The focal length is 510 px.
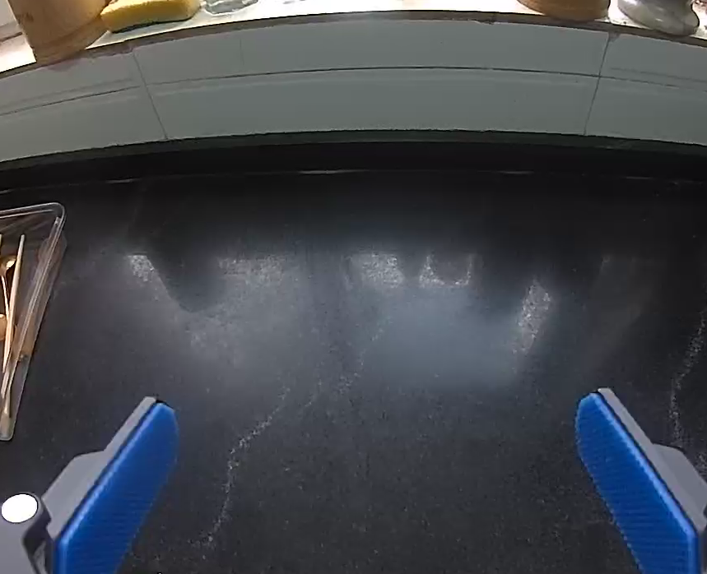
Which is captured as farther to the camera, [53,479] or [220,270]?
[220,270]

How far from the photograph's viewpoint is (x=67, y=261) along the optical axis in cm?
48.8

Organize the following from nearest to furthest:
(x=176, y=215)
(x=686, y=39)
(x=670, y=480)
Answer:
(x=670, y=480) → (x=686, y=39) → (x=176, y=215)

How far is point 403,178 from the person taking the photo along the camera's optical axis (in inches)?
19.81

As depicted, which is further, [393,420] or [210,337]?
[210,337]

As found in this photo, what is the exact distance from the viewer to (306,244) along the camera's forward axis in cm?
46.9

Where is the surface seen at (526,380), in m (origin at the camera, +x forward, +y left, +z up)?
(0.376, -0.135, -0.074)

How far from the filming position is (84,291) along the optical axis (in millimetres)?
463

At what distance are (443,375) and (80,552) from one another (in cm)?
33.9

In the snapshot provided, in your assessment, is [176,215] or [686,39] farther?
[176,215]

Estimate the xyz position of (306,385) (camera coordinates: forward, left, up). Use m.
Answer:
(0.392, 0.037, -0.078)

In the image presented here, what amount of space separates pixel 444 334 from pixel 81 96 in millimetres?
446

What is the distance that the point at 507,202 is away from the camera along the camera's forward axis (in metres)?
0.474

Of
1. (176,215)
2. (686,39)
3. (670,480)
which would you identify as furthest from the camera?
(176,215)

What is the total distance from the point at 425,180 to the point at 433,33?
154 mm

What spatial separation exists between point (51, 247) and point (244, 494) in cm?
31.0

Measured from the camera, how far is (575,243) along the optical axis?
1.449 feet

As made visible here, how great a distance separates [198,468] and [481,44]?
42.2 centimetres

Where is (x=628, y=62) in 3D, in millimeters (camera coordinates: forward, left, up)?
(382, -253, 206)

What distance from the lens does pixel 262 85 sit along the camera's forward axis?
1.479ft

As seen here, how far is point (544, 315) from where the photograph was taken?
40.5cm

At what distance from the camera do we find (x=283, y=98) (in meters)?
0.462

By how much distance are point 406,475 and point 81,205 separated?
46.8 cm
